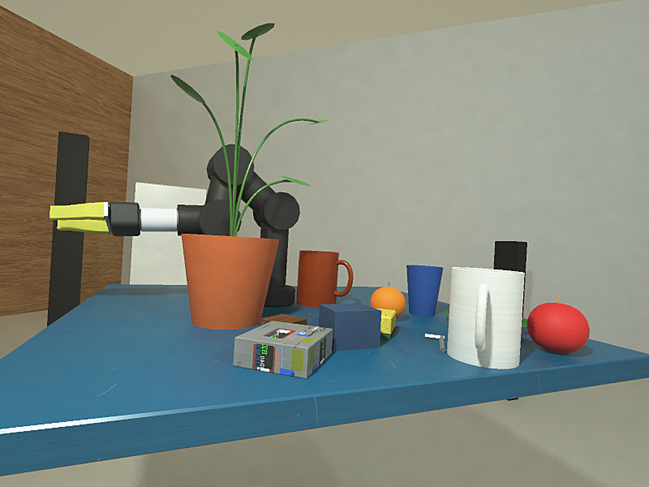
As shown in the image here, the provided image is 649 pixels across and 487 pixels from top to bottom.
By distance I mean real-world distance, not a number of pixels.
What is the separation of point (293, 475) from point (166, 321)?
0.901 meters

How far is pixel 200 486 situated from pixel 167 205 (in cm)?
108.3

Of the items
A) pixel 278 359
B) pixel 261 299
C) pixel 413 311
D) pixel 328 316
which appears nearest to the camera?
pixel 278 359

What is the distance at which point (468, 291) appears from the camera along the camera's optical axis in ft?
1.361

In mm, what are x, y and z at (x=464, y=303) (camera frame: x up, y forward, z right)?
(-71, 418, 164)

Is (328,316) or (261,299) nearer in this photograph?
(328,316)

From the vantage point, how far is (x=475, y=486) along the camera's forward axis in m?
1.152

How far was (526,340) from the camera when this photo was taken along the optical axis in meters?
0.541

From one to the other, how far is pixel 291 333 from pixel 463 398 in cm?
19.0

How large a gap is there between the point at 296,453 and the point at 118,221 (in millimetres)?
1076

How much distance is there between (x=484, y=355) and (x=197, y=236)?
1.274 feet

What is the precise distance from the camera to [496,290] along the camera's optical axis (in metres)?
0.400

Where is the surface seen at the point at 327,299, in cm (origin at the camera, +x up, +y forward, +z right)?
(-11.5, 72.4, 0.6)

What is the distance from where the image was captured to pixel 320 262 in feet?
2.353

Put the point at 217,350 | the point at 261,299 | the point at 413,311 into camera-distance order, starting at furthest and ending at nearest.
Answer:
the point at 413,311, the point at 261,299, the point at 217,350

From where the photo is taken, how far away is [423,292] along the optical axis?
27.05 inches

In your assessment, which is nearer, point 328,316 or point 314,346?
point 314,346

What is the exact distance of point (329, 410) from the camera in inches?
12.12

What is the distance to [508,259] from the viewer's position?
188.9 cm

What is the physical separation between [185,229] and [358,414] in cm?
46.2

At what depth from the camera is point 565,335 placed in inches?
17.86

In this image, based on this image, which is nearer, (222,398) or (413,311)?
(222,398)

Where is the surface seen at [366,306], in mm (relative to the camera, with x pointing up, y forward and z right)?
(-85, 480, 56)
